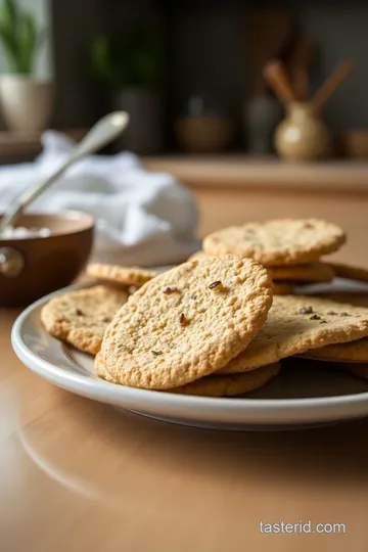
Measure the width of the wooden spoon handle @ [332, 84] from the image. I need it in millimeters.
roughly 16 mm

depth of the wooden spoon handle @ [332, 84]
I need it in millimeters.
roughly 1244 mm

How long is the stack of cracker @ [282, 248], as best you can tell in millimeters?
roughly 71 mm

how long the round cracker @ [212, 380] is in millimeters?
roughly 81 mm

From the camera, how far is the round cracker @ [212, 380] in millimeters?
roughly 516 mm

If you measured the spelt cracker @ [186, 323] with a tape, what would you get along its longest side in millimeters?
roughly 87 mm

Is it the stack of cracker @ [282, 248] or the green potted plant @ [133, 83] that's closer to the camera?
the stack of cracker

